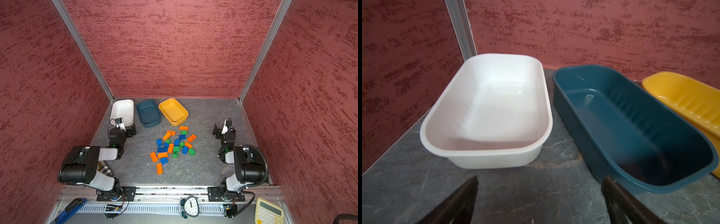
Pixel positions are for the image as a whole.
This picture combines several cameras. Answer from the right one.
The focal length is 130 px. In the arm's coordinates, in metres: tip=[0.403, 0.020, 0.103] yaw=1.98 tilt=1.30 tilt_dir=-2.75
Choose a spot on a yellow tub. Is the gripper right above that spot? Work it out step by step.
Yellow tub: pixel (681, 93)
Where the gripper would land: (533, 213)
Error right in the image ≈ 0.359 m
Error up in the image ≈ 0.218 m
Image right, in the arm's axes = (cos(yaw), sin(yaw)) = (cos(1.98), sin(1.98)) = (-0.398, 0.917)
Image up, in the arm's axes = (-sin(yaw), cos(yaw)) = (-0.917, -0.398)
Move = error right × image right + error up × image up = 0.359 × (-0.398, 0.917) + 0.218 × (-0.917, -0.398) = (-0.343, 0.242) m
Target = tip + move = (0.403, 0.020) + (-0.343, 0.242) = (0.060, 0.262) m
Length of the move = √((-0.343)² + 0.242²) = 0.420 m
Lined up (within 0.02 m)? 0.420 ≥ 0.02, so no
